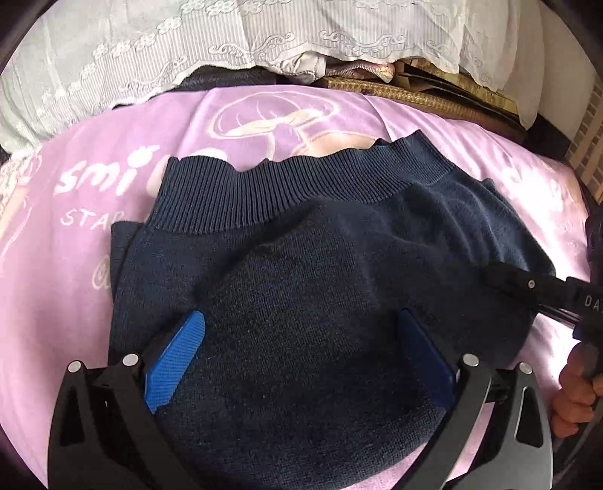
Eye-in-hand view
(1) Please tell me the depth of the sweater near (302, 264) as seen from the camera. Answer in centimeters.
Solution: 11.8cm
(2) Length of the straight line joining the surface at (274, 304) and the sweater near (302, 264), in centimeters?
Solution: 2.5cm
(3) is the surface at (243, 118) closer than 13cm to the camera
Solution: No
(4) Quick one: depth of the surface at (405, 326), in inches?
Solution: 3.9in
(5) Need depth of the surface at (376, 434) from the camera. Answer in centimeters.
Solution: 7.5cm
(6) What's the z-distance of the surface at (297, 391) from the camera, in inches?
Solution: 3.5in
